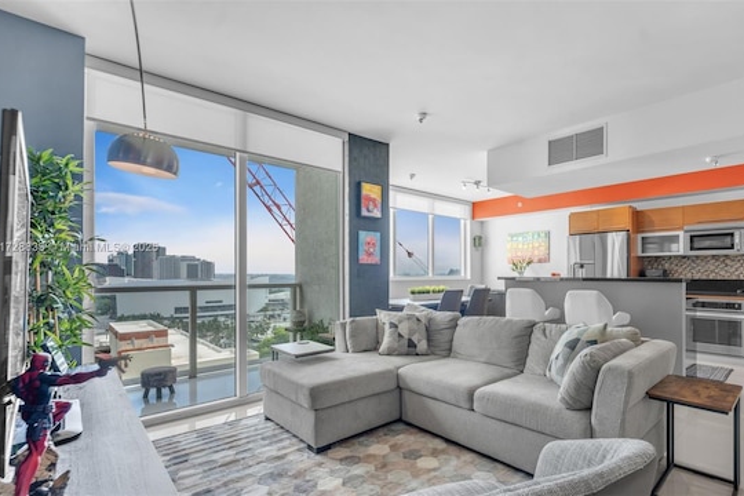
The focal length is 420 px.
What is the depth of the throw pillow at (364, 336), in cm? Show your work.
Opposite edges: (361, 317), (361, 352)
Real span ≈ 31.7 cm
Span in pixels = 352 - 317 = 35 px
Distance = focal length * real span / span in pixels = 420 * 31.7 / 35 = 380.4 cm
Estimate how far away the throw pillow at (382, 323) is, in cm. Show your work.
Opposite edges: (399, 311), (378, 347)
Real span ≈ 38.2 cm
Span in pixels = sqrt((399 - 378)^2 + (347 - 311)^2) = 42 px
Distance = focal length * real span / span in pixels = 420 * 38.2 / 42 = 382.0 cm
